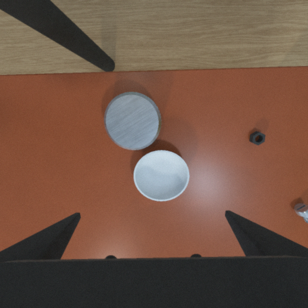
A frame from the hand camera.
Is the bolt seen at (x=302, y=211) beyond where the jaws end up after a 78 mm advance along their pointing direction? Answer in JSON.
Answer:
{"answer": true}
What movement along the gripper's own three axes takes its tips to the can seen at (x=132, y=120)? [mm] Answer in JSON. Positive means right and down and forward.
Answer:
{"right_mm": -28, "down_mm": -50, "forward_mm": 140}
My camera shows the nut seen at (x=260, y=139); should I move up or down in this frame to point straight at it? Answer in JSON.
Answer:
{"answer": "up"}
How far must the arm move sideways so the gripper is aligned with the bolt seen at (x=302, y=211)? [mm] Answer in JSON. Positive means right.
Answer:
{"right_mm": 270}
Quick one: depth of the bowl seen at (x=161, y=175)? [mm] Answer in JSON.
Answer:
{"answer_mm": 295}
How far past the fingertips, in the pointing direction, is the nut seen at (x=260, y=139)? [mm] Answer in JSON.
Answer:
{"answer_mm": 163}
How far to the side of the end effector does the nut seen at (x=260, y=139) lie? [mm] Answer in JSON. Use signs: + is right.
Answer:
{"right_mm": 179}
